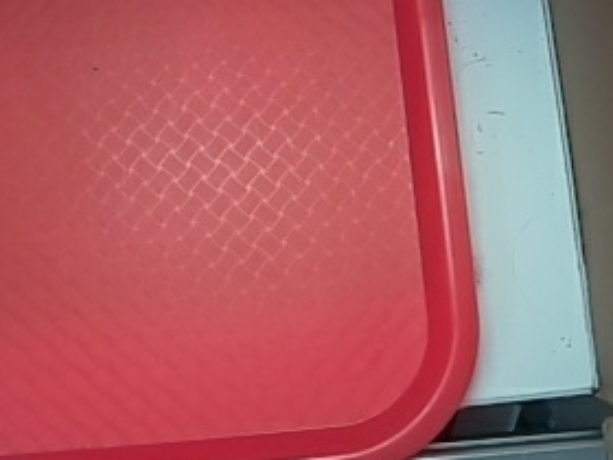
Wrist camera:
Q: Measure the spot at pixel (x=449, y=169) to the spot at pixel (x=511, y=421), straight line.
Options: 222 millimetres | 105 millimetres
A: 105 millimetres
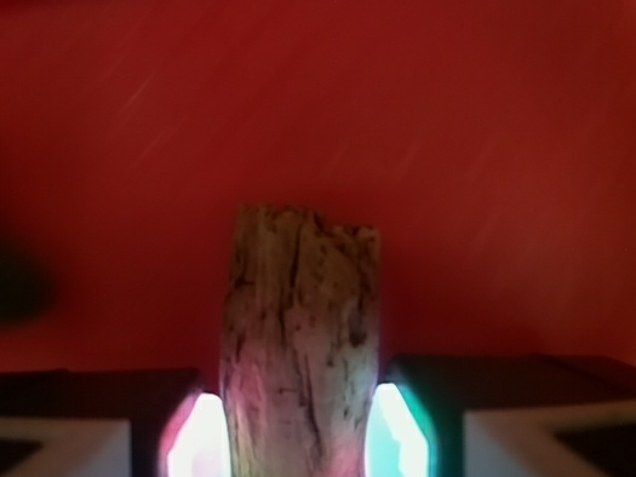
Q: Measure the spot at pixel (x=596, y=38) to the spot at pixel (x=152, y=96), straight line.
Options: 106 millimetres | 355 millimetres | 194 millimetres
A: 106 millimetres
